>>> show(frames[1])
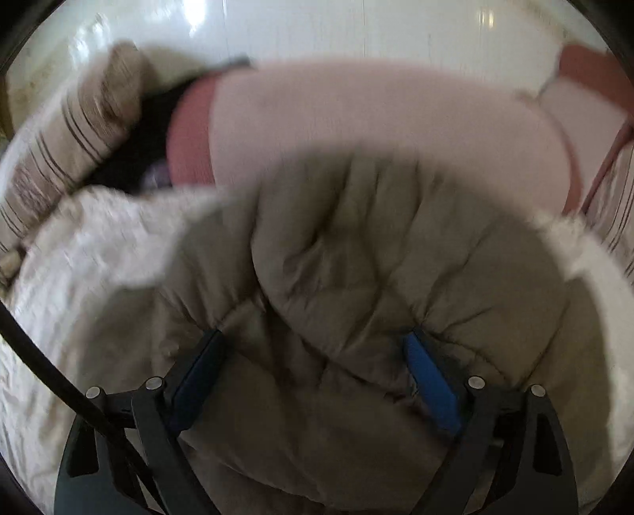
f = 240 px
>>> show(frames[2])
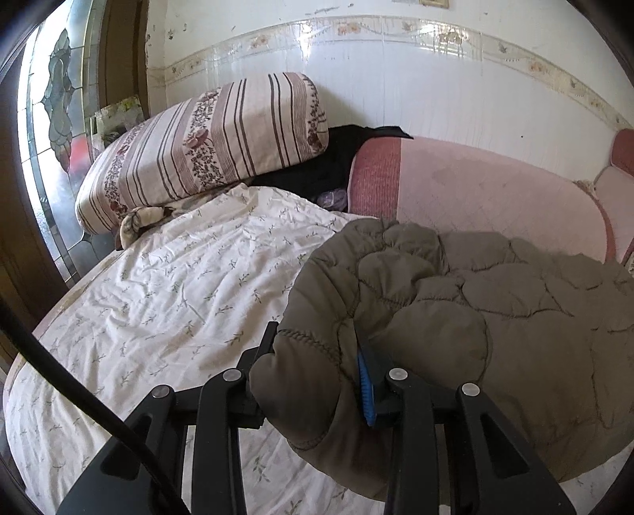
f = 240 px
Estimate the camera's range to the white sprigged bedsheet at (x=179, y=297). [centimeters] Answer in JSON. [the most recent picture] {"estimate_cm": 33.4}
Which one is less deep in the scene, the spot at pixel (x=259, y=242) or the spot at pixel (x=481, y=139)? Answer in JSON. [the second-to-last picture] {"estimate": "spot at pixel (x=259, y=242)"}
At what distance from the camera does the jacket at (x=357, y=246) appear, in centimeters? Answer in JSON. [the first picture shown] {"estimate_cm": 12.9}
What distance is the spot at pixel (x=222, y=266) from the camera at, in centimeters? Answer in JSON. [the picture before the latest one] {"estimate_cm": 12.5}
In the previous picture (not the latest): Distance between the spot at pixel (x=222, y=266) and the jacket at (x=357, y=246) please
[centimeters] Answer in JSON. {"estimate_cm": 7.3}
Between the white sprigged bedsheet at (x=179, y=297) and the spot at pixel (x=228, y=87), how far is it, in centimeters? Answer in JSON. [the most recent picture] {"estimate_cm": 56.2}
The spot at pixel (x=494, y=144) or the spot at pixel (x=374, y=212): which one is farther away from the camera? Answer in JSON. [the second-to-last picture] {"estimate": "spot at pixel (x=494, y=144)"}
